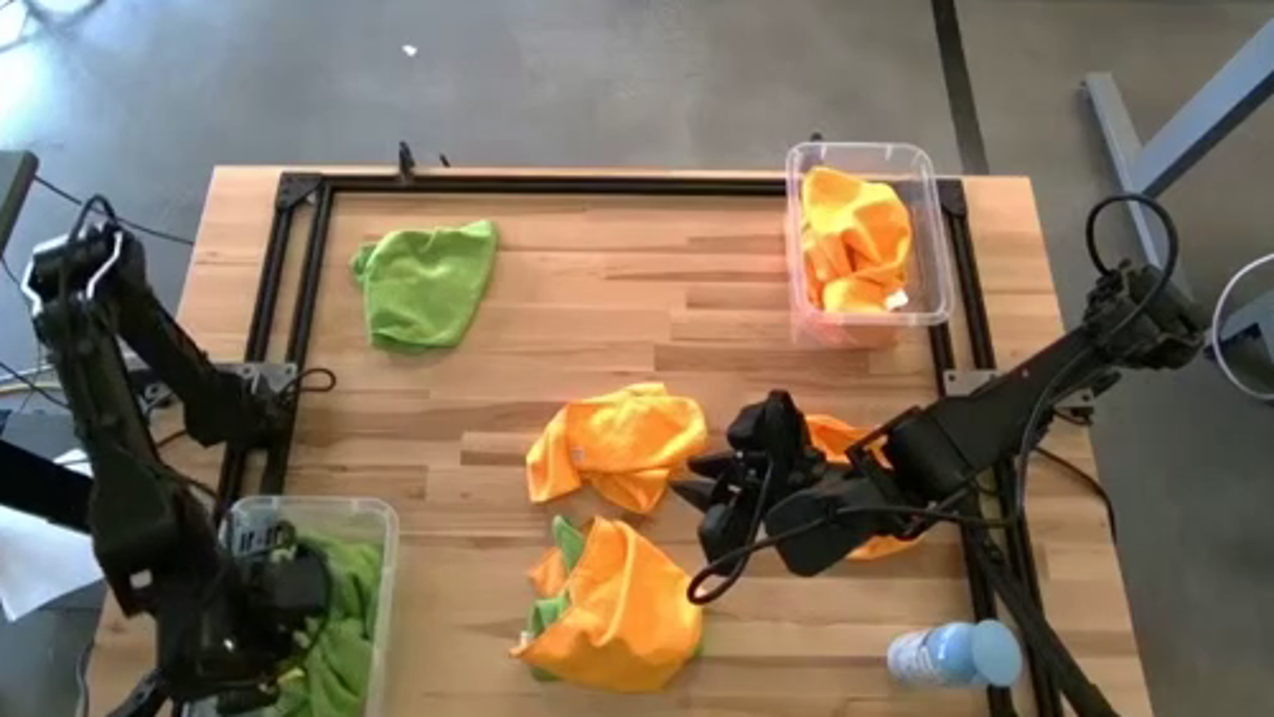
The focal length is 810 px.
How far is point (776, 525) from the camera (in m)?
0.714
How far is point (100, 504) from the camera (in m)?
0.628
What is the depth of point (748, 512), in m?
0.698
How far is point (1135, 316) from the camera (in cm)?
62.4
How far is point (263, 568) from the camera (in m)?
0.749
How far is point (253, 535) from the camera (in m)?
0.815
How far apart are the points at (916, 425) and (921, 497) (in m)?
0.055
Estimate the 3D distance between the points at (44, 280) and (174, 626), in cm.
31.8
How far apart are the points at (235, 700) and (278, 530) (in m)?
0.161
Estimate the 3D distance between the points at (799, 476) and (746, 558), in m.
0.082
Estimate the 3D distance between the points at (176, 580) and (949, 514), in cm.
60.4
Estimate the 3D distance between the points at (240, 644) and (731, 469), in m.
0.487
